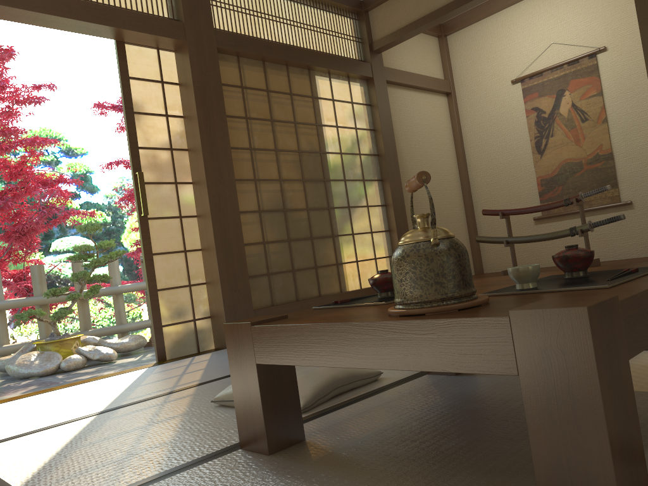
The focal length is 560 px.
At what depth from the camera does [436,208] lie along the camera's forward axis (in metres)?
6.03

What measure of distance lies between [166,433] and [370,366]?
38.6 inches

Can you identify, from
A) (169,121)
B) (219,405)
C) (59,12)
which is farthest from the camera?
(169,121)

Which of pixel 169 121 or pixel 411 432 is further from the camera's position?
pixel 169 121

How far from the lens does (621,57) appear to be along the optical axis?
5170mm

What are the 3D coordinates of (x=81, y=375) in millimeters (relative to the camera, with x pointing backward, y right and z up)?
(-4437, -1914, -1048)

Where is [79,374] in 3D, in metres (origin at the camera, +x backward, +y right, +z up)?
(-4.50, -1.96, -1.06)

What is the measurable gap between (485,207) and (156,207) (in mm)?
3801

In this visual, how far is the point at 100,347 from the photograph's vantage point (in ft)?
16.5

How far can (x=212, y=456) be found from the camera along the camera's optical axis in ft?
5.00

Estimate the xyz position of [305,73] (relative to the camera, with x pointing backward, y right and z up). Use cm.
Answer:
(-497, -17, 150)

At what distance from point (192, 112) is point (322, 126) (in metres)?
1.34

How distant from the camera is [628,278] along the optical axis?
122cm

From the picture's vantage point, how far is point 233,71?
4.42 metres

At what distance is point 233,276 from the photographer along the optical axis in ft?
13.3

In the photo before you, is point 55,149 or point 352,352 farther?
point 55,149

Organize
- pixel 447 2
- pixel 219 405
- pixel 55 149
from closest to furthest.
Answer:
pixel 219 405 → pixel 447 2 → pixel 55 149

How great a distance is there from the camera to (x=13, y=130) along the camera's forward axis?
5.66 m

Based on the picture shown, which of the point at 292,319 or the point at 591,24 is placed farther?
the point at 591,24

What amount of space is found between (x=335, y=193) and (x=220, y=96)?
1.37 metres

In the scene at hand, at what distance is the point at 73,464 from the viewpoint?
1.64m

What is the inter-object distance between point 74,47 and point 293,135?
702 cm

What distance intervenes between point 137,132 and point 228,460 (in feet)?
9.78
